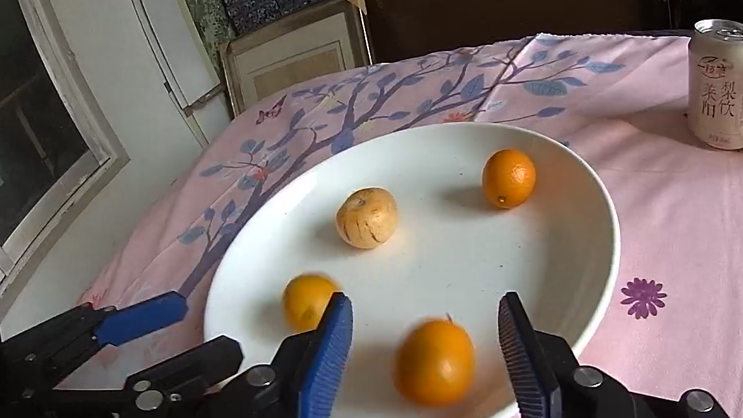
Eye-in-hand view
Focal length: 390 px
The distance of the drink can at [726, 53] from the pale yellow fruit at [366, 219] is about eleven inches.
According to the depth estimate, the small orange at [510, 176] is ten inches from the camera.
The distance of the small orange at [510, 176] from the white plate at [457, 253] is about two inches.
